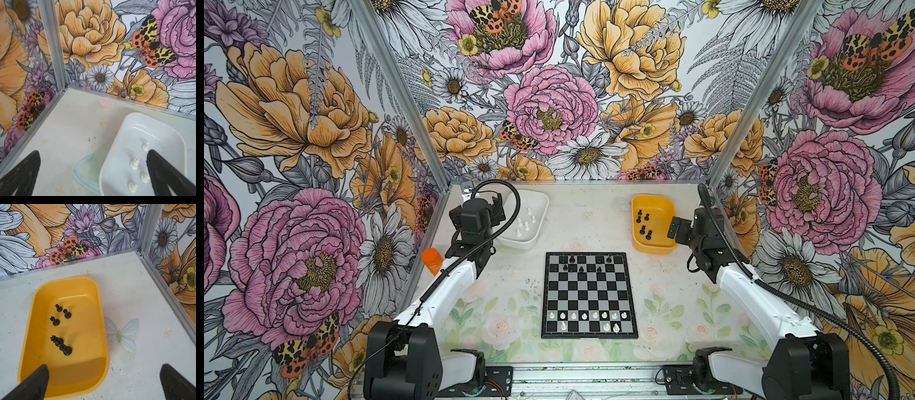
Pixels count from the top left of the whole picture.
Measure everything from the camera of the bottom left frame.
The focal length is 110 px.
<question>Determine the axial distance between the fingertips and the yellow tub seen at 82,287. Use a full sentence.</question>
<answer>Only counting the approach direction, the yellow tub seen at 82,287 is forward of the fingertip plane by 25.5 centimetres.</answer>
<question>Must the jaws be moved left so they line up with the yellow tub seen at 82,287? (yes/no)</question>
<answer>yes</answer>
